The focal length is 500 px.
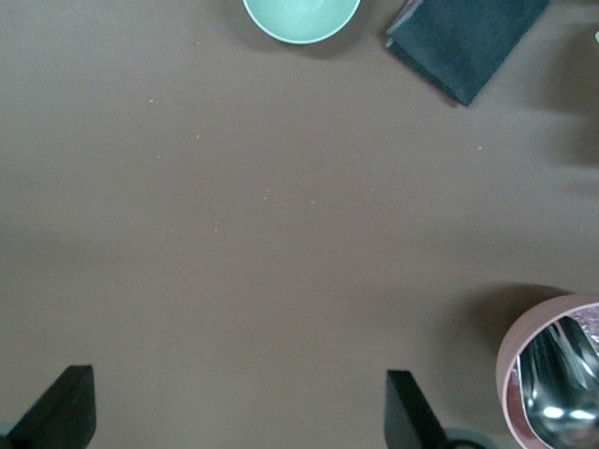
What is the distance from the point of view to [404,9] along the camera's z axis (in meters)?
0.520

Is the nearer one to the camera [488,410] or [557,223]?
[557,223]

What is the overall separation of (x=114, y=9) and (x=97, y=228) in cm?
25.2

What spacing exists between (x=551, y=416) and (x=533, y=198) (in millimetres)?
240

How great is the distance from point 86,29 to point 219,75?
0.156 m

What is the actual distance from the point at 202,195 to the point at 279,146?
10.7cm

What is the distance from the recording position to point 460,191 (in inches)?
22.55

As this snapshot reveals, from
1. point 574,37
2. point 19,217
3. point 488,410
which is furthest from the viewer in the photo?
point 488,410

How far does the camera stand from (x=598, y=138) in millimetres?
559

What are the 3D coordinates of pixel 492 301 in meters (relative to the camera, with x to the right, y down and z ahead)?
(0.230, 0.092, 0.605)

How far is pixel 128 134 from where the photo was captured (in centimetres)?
55.5

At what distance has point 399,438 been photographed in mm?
133

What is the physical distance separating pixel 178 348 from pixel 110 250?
14.9 centimetres

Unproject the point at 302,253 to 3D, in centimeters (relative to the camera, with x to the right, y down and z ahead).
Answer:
(0.2, 3.3, 59.0)

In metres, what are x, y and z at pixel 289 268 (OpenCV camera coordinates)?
(-0.013, 0.052, 0.594)

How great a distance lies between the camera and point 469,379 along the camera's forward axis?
0.629 metres

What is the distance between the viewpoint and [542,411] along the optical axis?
0.560 meters

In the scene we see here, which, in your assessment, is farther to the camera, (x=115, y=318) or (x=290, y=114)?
(x=115, y=318)

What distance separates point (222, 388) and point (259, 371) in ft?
0.174

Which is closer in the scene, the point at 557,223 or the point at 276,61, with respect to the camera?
the point at 276,61

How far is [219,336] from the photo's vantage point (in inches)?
24.20

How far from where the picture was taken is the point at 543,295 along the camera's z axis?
603 mm

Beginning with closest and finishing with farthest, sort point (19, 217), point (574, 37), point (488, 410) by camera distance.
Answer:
point (574, 37)
point (19, 217)
point (488, 410)
